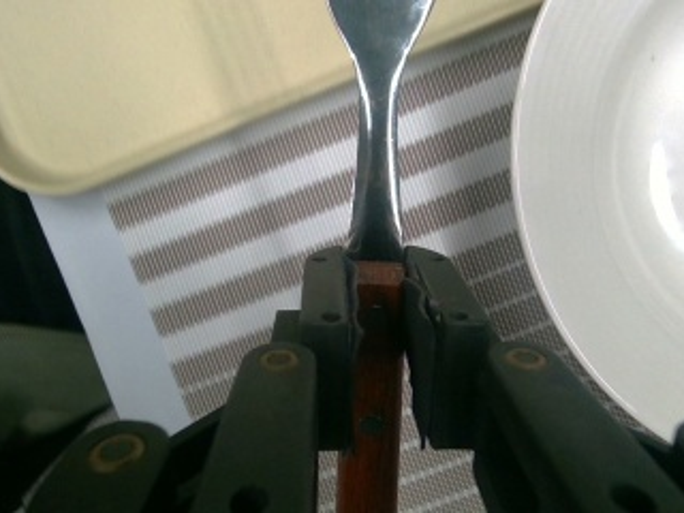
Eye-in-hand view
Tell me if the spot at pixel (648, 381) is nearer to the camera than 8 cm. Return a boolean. false
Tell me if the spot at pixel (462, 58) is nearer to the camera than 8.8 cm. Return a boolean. false
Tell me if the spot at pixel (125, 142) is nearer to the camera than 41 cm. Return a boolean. true
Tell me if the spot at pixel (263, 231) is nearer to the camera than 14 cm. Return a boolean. false
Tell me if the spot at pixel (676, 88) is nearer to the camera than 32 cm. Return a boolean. true
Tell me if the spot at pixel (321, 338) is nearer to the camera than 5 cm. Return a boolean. false
